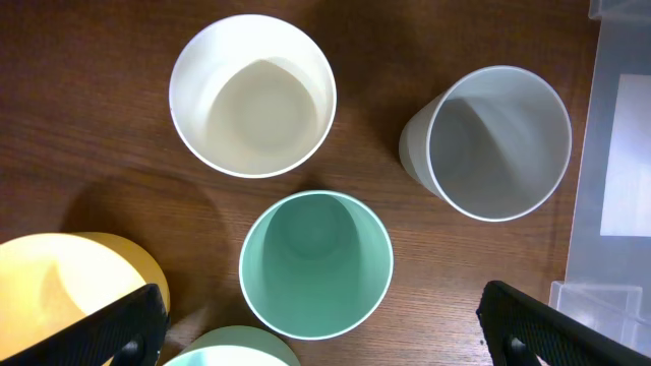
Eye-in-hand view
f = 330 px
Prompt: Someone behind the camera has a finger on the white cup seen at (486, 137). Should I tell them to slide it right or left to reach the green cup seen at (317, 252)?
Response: left

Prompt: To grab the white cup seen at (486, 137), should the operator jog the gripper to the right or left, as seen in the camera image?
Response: right

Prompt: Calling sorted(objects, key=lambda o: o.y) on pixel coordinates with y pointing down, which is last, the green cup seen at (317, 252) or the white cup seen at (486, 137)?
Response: the green cup

